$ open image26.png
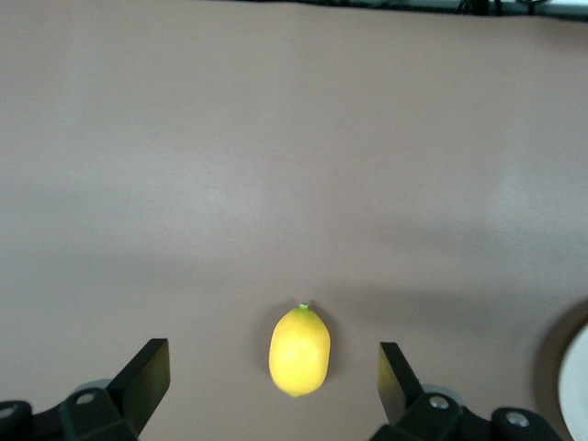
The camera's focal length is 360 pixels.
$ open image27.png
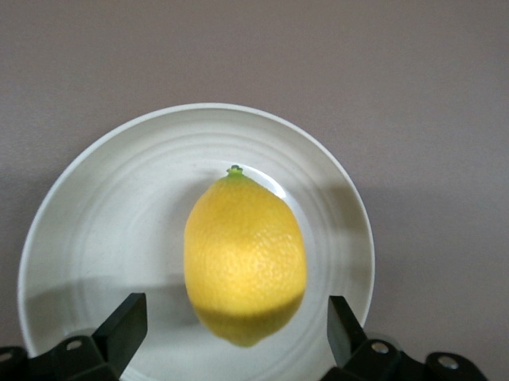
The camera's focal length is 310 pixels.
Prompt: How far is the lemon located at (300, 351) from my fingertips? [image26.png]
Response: Straight-line range from the fingertips to the lemon located at (300, 351): 7.7 inches.

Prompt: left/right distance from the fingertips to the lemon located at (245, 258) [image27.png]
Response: The side-to-side move that centers the gripper on the lemon located at (245, 258) is 0.2 inches right.

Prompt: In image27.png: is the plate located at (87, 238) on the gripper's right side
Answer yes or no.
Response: No.

